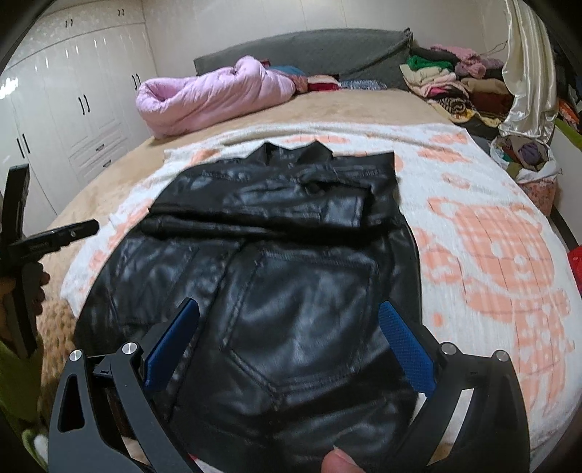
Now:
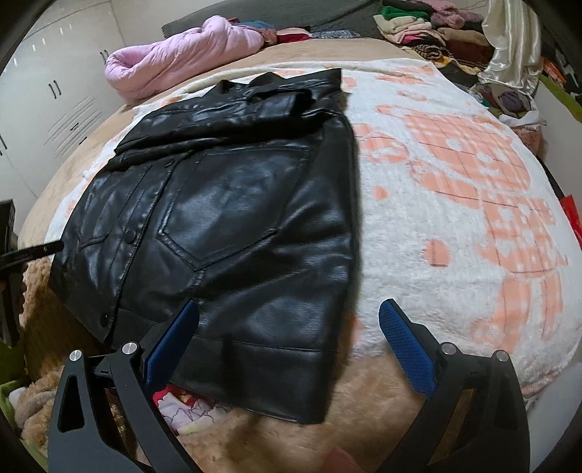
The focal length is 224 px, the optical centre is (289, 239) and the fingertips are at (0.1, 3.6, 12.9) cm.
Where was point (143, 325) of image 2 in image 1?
[209, 431]
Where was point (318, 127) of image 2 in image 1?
[381, 235]
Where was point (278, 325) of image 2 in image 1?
[355, 444]
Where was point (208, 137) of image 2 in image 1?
[262, 227]
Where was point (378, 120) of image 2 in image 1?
[433, 225]
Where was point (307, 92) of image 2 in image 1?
[369, 189]
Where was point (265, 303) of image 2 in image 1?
[344, 428]
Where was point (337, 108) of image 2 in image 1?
[397, 210]
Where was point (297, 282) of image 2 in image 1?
[372, 413]
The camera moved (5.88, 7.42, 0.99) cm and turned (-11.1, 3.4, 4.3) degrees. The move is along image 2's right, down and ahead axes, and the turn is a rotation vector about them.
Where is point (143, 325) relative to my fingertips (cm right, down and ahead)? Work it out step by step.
Same point in image 1: (209, 431)
Lens distortion: too large to triangulate
Depth ≈ 14.9 cm
Right of the camera ≈ -12.4 cm
Down from the camera ≈ 7.3 cm
From the fingertips = (right, down, depth) − fingertips = (-12.4, 7.3, 14.9) − (0.1, 3.6, 12.9) = (-12.5, 3.7, 2.0) cm
Between the fingers? no
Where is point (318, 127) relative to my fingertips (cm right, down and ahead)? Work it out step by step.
Same point in image 1: (381, 235)
Lens distortion: too large to triangulate
Depth ≈ 24.2 cm
Right of the camera ≈ 3.5 cm
Down from the camera ≈ -13.3 cm
From the fingertips = (right, down, depth) − fingertips = (3.5, -13.3, 24.2) − (0.1, 3.6, 12.9) = (3.4, -16.9, 11.3) cm
Between the fingers? no
